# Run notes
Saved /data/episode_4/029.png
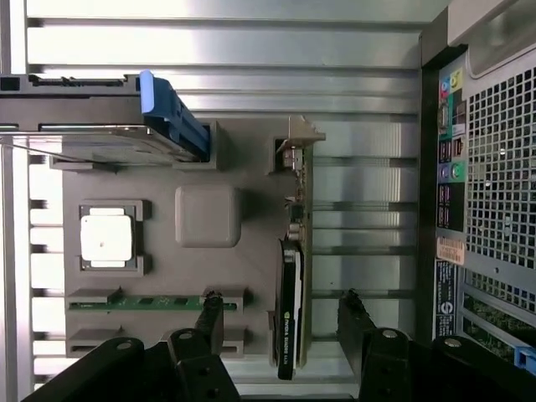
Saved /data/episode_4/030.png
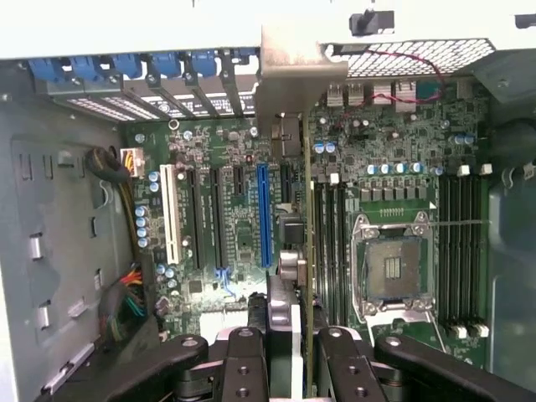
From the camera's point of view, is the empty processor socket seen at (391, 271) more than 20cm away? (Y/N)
Y.
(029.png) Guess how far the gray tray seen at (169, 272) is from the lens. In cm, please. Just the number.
28.8
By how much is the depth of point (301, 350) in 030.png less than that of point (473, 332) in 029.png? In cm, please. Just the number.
14.1
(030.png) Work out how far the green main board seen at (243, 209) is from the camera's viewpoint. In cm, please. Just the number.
29.6
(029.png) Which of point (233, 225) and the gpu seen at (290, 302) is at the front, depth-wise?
point (233, 225)
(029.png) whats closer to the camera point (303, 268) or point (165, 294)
point (303, 268)
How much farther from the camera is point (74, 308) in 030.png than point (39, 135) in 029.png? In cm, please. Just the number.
6.3
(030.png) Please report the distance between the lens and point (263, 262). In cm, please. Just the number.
29.6
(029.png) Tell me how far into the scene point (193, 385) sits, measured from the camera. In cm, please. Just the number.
7.7
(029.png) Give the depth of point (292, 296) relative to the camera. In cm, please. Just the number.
21.4
